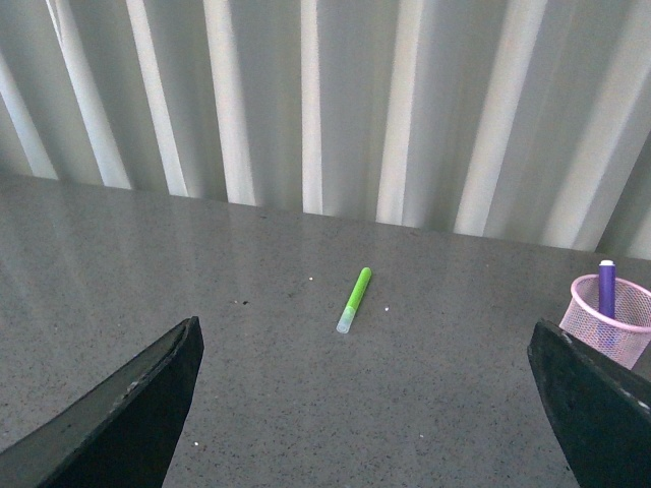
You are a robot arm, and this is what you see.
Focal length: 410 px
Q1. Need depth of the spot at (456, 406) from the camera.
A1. It's 41.6 centimetres away.

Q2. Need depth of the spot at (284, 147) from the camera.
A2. It's 74.3 centimetres away.

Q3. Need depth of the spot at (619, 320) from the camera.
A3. It's 46.4 centimetres away.

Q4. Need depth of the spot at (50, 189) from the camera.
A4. It's 83.3 centimetres away.

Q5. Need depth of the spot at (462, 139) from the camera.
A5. It's 66.5 centimetres away.

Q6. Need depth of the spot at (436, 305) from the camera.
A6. It's 55.5 centimetres away.

